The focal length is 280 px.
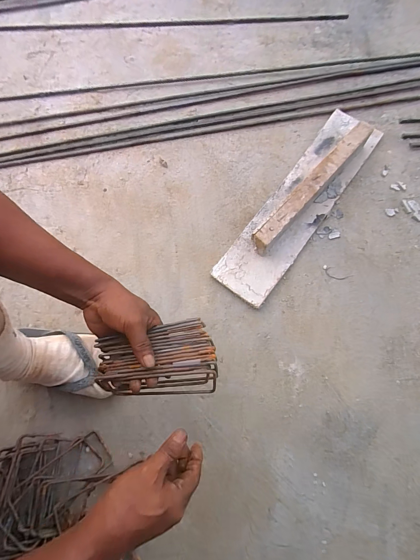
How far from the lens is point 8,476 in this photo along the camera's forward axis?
1.592ft

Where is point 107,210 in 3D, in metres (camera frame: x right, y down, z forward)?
(-0.249, -0.169, 0.684)

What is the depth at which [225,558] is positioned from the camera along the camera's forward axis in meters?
0.479

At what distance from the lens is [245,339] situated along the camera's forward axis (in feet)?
1.906

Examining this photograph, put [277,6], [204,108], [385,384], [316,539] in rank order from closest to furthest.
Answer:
[316,539], [385,384], [204,108], [277,6]

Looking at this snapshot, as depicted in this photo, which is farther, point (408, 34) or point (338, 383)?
point (408, 34)

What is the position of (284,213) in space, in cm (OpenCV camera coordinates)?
(15.5, -13.9, 58.2)

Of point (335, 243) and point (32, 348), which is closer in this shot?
point (32, 348)

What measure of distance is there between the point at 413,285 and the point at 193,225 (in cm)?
50.5

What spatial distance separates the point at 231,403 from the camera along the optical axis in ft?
1.791

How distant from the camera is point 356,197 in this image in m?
0.670

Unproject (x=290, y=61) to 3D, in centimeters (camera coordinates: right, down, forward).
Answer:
(23.2, -62.8, 80.5)

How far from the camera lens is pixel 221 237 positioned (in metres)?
0.652

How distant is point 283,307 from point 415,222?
371 millimetres

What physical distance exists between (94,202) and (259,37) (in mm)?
743

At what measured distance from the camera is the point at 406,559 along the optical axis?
46.6 cm

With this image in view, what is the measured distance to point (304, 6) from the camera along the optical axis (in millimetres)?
891

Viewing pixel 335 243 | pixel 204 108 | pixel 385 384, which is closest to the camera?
pixel 385 384

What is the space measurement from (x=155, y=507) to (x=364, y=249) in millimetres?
610

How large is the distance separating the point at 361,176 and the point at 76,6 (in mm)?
1147

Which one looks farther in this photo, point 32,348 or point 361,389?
point 361,389

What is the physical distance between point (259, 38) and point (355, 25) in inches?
11.47

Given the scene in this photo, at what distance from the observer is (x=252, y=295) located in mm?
590
